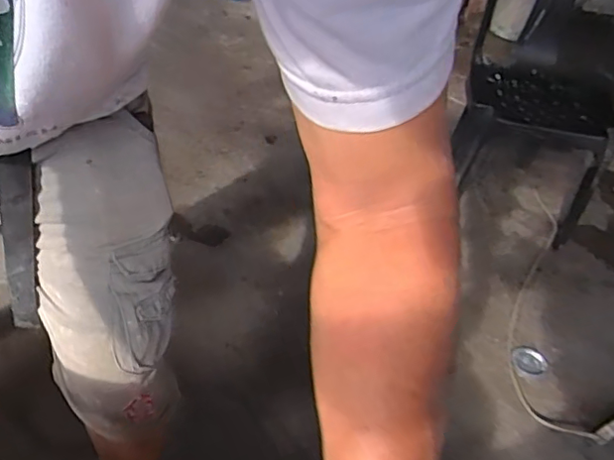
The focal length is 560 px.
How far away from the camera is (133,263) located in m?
0.54

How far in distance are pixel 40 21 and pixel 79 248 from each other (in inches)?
12.18

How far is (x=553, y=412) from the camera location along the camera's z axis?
123.5 cm

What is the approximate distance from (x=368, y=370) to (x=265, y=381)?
2.975 feet

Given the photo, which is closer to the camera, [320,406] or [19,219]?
[320,406]

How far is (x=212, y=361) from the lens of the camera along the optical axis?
121.5 cm

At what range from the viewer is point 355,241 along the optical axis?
32.1 cm

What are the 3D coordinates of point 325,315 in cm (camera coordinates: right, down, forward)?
(1.0, 4.9, 31.9)

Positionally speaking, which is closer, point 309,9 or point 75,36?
point 309,9

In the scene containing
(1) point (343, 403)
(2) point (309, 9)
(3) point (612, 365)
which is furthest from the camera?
(3) point (612, 365)

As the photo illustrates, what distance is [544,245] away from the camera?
167.6cm

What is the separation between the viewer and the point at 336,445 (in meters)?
0.30

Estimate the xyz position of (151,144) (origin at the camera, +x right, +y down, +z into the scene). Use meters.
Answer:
(-0.153, -0.084, 0.544)

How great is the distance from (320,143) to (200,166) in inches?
56.04

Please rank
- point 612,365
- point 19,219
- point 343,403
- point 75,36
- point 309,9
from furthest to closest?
point 612,365
point 19,219
point 343,403
point 75,36
point 309,9

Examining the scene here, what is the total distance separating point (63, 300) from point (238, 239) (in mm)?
957

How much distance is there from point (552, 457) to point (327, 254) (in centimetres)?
103.9

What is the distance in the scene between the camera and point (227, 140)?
183.0 cm

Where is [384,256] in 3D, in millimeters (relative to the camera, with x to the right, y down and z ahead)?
(42, 15, 309)

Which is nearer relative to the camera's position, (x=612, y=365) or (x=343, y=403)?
(x=343, y=403)

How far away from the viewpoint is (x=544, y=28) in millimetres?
1604

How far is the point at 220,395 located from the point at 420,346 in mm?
919

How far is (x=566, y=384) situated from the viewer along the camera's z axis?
50.01 inches
